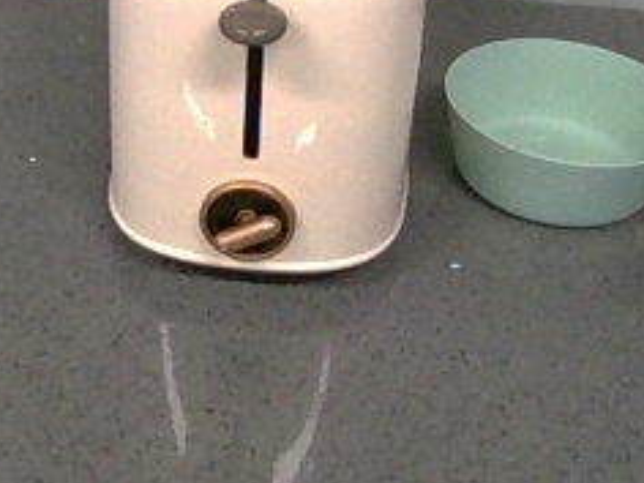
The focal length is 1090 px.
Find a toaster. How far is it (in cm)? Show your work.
Location: (268, 9)
Opposite edges: (110, 30), (421, 30)
Size in the image = 421 − 110 = 311 px
Physical size ≈ 12.0 cm
Depth = focal length × physical size ÷ size in the image = 1090 × 12.0 ÷ 311 = 42.1 cm
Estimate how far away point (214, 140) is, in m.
0.429
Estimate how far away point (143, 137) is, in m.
0.443
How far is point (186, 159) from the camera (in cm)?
43.7
